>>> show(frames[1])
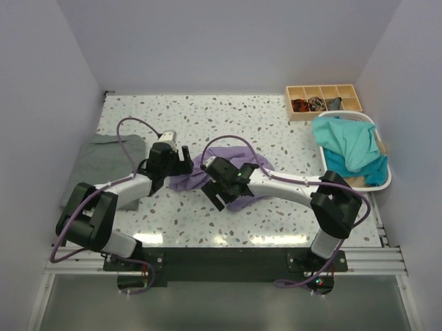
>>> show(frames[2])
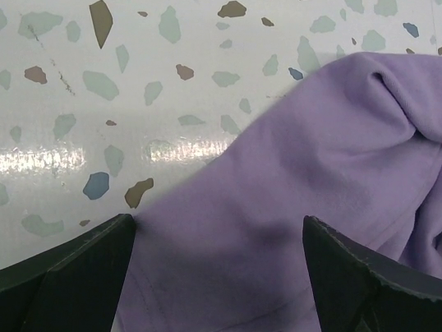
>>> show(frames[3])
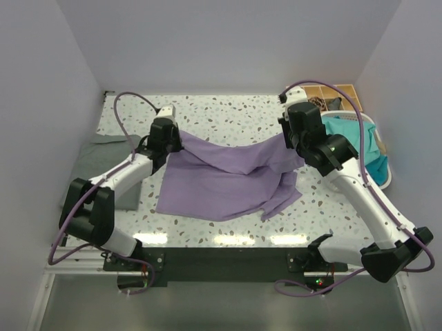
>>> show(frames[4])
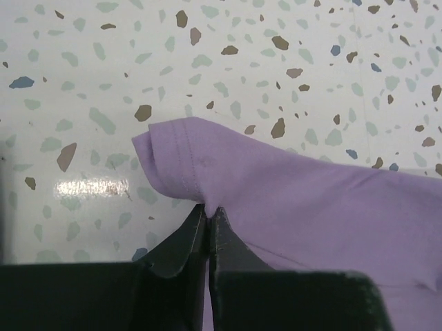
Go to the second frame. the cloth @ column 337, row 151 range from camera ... 177 millimeters
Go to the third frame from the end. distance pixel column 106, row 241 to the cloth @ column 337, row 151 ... 127 millimeters
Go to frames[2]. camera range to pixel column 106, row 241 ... 118 millimeters
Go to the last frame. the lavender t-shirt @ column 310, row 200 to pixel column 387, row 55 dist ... 221 millimeters
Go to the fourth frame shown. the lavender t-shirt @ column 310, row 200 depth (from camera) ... 265 millimeters
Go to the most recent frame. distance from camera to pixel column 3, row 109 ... 236 millimeters
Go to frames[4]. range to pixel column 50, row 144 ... 240 millimeters
